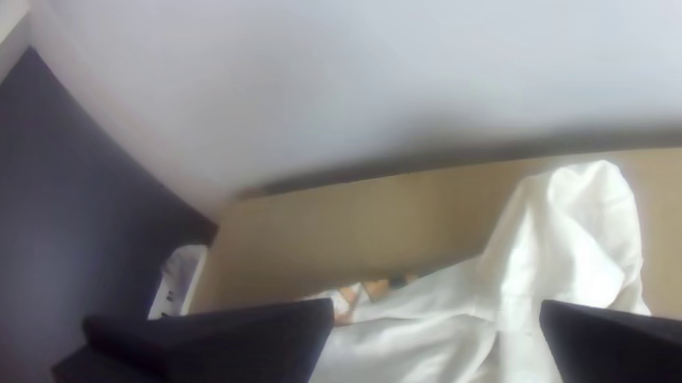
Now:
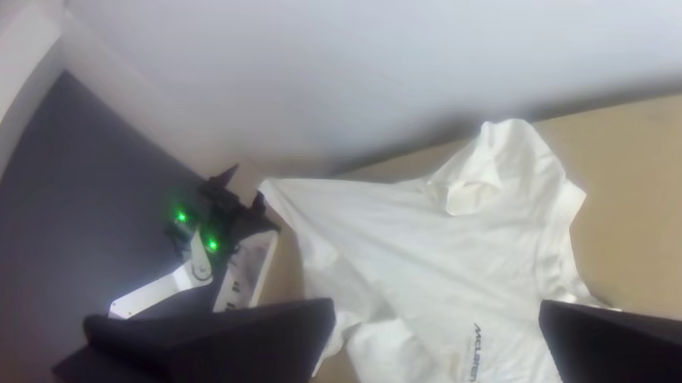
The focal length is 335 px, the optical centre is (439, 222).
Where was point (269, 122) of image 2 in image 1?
[208, 129]
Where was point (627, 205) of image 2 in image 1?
hidden
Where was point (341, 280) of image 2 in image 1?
hidden
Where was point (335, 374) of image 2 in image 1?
out of view
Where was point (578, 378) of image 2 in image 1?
on the gripper
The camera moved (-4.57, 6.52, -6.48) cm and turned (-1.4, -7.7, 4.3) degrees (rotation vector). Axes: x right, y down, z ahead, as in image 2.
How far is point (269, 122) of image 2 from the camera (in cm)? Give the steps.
In image 1: (208, 129)
Lens distortion: too large to triangulate
Estimated depth ≈ 86.4 cm
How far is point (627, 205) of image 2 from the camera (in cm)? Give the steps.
In image 1: hidden, so can't triangulate
Estimated depth ≈ 35.7 cm
